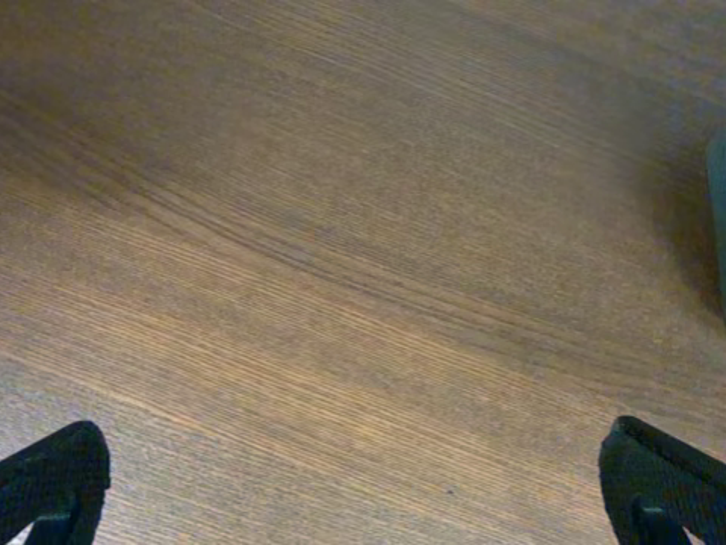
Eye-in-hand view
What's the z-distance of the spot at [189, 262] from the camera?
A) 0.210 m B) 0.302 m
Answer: B)
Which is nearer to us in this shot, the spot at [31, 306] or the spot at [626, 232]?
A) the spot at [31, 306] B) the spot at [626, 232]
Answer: A)
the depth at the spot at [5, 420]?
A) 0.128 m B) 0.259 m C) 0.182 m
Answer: B)
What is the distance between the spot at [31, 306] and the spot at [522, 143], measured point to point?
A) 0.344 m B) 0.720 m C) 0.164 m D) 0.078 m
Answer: A)
